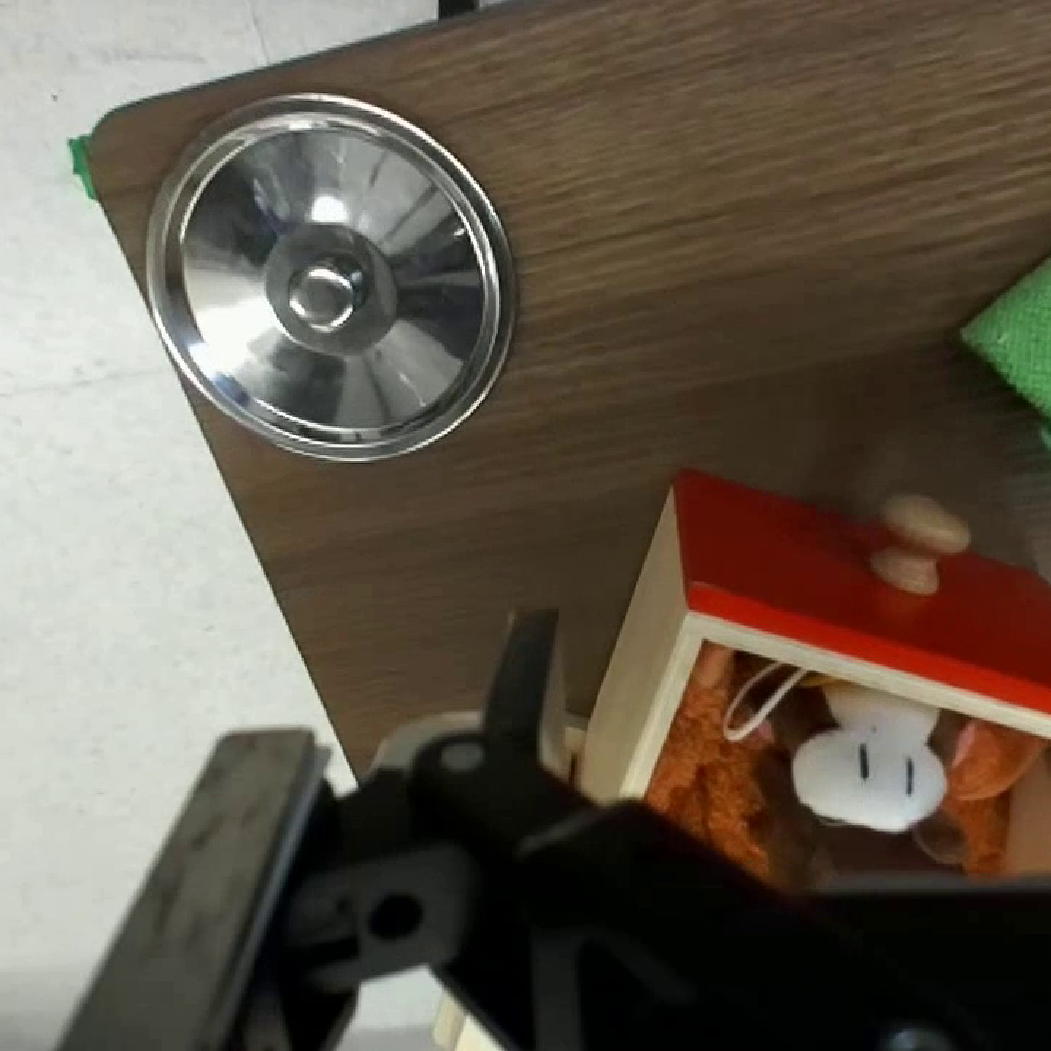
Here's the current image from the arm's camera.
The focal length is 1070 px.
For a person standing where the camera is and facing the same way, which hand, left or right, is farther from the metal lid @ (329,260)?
right
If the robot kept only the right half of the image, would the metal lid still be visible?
no
